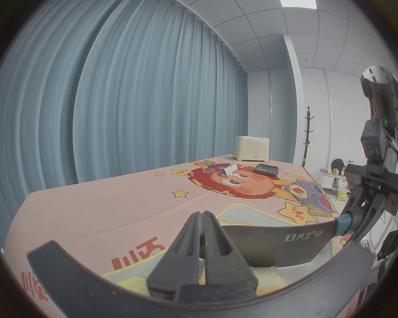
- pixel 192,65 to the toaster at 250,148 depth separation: 43.9 cm
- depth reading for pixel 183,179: 33.7 cm
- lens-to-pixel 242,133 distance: 242.0 cm
